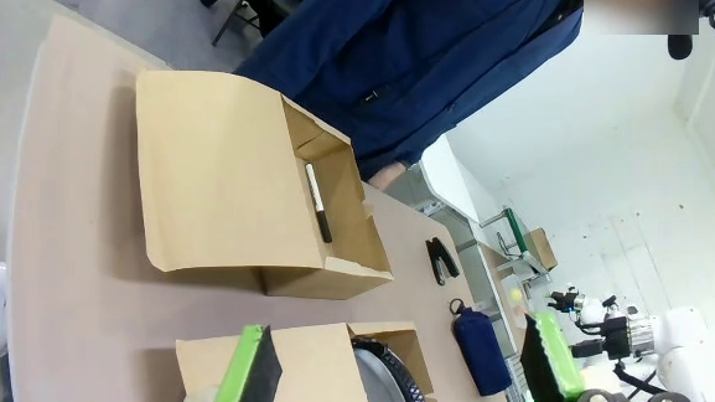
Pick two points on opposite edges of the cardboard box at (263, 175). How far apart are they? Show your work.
Real span ≈ 24.1 cm
Opposite edges: (263, 86), (263, 285)
Span in the image = 285 − 86 = 199 px
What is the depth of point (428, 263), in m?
1.030
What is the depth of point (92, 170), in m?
0.349
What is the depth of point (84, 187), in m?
0.335
